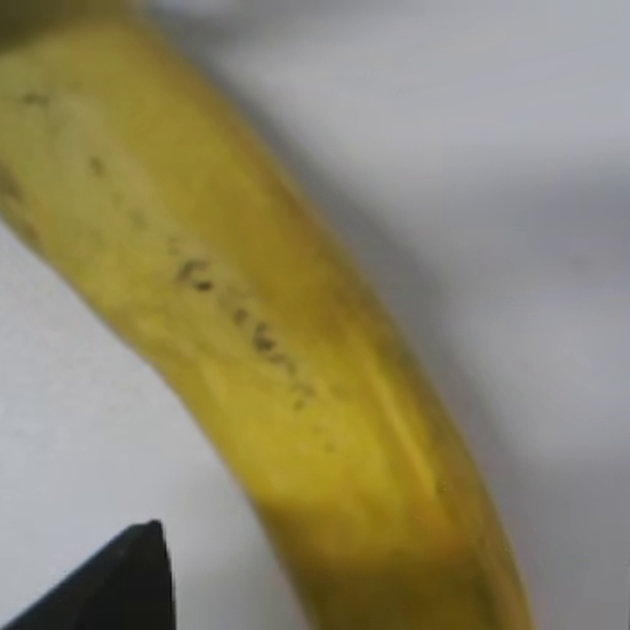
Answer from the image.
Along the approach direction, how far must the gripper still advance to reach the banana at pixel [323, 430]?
1.1 cm
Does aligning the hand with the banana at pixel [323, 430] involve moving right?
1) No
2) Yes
1
